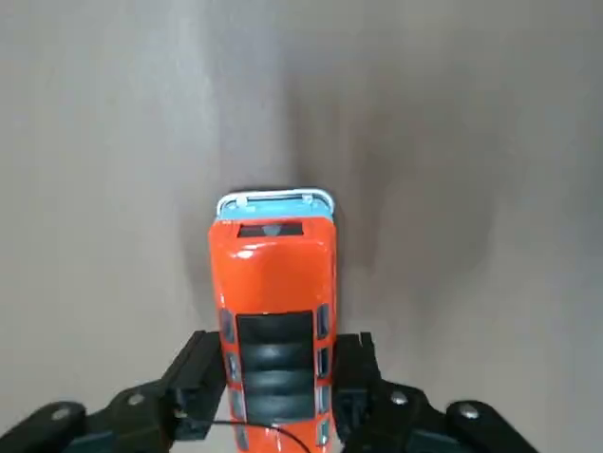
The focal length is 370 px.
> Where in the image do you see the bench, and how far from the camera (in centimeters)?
I can't see the bench here.
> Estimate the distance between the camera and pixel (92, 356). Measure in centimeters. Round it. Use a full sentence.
The distance from the camera to pixel (92, 356) comes out to 20 cm.
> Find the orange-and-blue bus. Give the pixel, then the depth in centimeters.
(274, 303), 13 cm
